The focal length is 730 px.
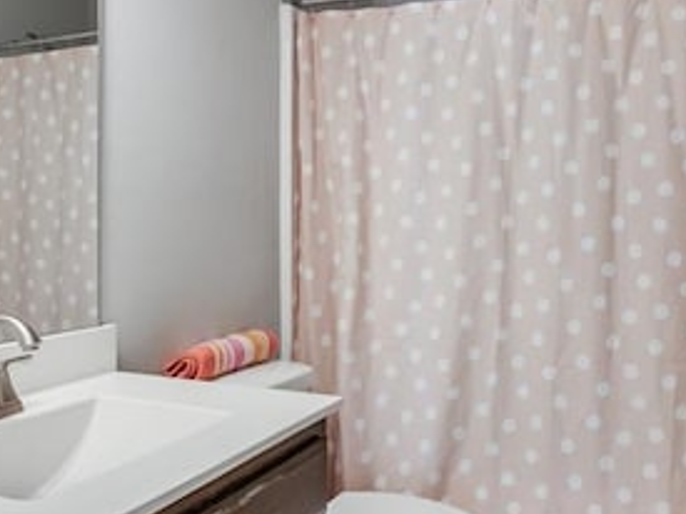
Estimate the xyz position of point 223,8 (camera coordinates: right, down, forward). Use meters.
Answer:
(-0.33, -0.68, 2.02)

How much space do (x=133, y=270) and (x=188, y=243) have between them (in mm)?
212

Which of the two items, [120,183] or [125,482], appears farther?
[120,183]

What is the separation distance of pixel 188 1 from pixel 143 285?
29.2 inches

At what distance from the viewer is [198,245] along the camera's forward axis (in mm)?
1940

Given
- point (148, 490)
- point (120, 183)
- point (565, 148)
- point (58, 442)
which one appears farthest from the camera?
point (565, 148)

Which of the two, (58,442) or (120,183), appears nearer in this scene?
(58,442)

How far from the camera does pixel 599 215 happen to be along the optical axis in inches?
77.2

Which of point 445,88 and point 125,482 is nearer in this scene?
point 125,482

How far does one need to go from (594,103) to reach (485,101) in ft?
0.97

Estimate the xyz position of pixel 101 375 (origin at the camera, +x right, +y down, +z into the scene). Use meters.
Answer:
(-0.53, 0.26, 1.61)

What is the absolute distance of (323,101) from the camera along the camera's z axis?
90.1 inches

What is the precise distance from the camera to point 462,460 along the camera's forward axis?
6.96ft

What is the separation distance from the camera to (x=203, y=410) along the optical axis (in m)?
1.33

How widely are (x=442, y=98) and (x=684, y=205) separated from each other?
28.1 inches

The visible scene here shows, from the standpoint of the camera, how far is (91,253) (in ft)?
5.30

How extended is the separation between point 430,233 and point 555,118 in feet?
1.54

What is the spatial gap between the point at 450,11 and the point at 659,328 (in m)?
1.05

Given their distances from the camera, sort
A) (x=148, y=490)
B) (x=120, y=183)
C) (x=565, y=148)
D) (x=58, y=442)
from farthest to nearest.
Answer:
(x=565, y=148) → (x=120, y=183) → (x=58, y=442) → (x=148, y=490)

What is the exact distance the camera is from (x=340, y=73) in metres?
2.26

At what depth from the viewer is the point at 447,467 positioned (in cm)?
214

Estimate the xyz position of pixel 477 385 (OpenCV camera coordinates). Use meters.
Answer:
(0.38, 0.37, 2.10)

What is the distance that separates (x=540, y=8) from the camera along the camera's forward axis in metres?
2.01
